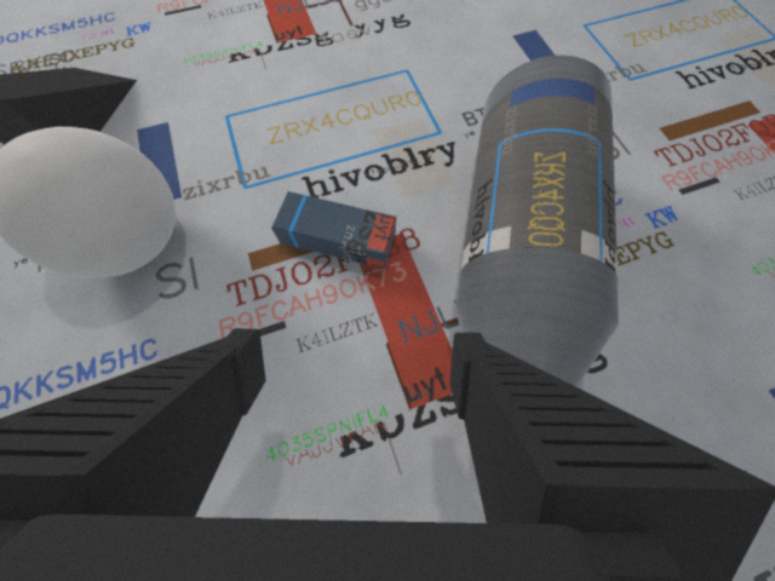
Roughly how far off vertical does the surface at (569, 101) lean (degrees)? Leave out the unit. 89
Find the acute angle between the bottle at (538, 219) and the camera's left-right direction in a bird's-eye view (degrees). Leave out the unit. 78
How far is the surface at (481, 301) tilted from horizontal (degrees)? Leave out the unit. 60
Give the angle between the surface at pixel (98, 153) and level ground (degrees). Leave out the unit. 38
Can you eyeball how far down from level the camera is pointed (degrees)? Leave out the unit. 69
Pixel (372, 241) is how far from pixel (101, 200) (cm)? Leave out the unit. 11.3
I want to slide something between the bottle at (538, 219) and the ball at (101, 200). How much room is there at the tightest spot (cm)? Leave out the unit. 13.9
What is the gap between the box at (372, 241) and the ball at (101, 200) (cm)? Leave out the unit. 4.7
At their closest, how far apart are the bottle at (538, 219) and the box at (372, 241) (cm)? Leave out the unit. 3.6
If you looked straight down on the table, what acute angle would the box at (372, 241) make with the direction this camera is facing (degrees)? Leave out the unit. 75
